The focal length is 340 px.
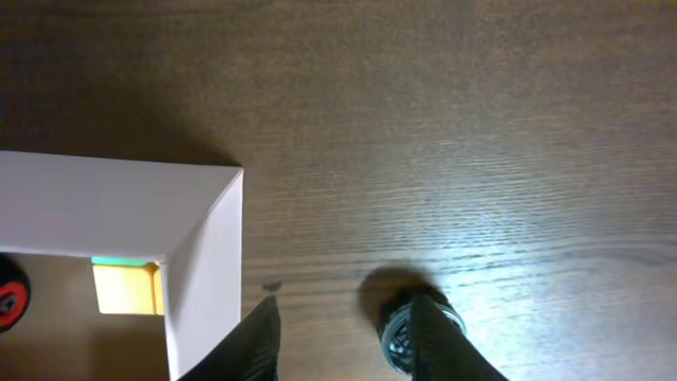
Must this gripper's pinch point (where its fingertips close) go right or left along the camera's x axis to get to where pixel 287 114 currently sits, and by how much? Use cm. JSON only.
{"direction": "left", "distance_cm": 2.5}

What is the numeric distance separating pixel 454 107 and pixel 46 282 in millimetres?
255

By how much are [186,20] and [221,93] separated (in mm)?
37

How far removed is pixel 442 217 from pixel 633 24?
141 mm

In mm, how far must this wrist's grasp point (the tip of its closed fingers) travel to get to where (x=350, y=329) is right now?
141

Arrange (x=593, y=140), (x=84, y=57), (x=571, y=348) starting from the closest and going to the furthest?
1. (x=84, y=57)
2. (x=593, y=140)
3. (x=571, y=348)

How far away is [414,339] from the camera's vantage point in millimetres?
88

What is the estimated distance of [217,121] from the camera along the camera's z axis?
17.9 centimetres

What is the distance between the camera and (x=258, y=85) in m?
0.175

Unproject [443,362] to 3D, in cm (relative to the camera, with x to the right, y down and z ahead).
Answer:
(2.1, 3.3, 6.5)

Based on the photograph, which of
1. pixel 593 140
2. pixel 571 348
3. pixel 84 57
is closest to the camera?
pixel 84 57

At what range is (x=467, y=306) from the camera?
22.4cm

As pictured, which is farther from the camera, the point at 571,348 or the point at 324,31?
the point at 571,348

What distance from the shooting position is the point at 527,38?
17.7cm

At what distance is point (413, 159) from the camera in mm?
192

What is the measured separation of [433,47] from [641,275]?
0.683 ft

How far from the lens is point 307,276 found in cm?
21.0

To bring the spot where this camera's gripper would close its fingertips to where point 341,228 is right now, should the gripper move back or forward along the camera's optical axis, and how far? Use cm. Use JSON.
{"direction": "forward", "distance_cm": 10.7}

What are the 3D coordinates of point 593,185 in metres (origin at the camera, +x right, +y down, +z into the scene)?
(0.156, -0.002, 0.205)

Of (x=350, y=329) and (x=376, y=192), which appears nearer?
(x=376, y=192)

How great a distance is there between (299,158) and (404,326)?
114mm

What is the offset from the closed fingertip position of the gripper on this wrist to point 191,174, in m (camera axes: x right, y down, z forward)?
(-0.071, -0.042, 0.076)

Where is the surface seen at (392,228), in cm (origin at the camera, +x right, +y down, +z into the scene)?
(3.4, 2.3, 20.4)

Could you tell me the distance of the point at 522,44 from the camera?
0.178 m

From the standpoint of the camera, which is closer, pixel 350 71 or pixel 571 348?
pixel 350 71

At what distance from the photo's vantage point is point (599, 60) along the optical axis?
18.3 cm
